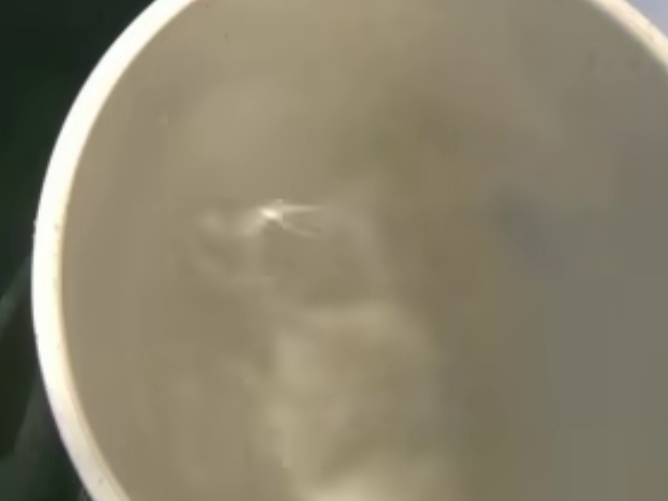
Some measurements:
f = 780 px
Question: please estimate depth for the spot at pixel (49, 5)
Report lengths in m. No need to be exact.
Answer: about 0.30 metres

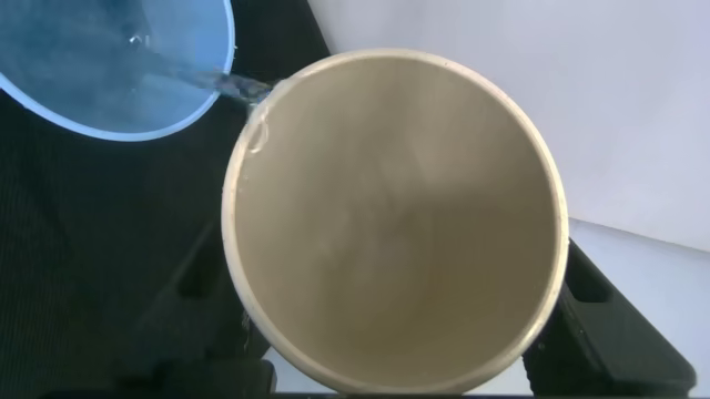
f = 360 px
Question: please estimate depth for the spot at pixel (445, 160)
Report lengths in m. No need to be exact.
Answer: about 0.11 metres

